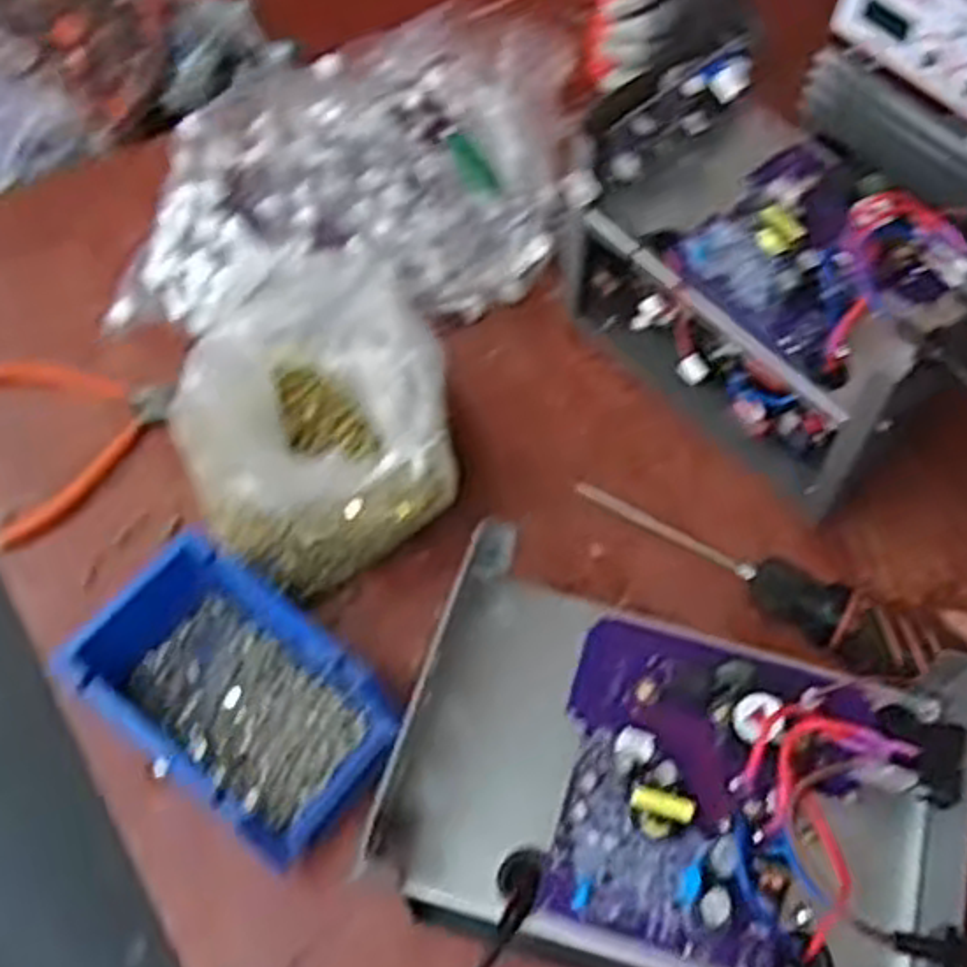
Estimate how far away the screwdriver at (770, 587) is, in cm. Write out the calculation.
Edges: (579, 495), (942, 637)
Physical size parallel to the image plane ≈ 23.3 cm
Size in pixels = √((942 − 579)² + (637 − 495)²) = 390 px
Focal length ≈ 1120 px
Depth = focal length × physical size / size in pixels = 1120 × 23.3 / 390 = 66.9 cm
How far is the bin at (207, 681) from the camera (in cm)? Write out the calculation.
Edges: (124, 588), (354, 803)
Physical size parallel to the image plane ≈ 17.1 cm
Size in pixels = √((354 − 124)² + (803 − 588)²) = 315 px
Depth = focal length × physical size / size in pixels = 1120 × 17.1 / 315 = 60.8 cm
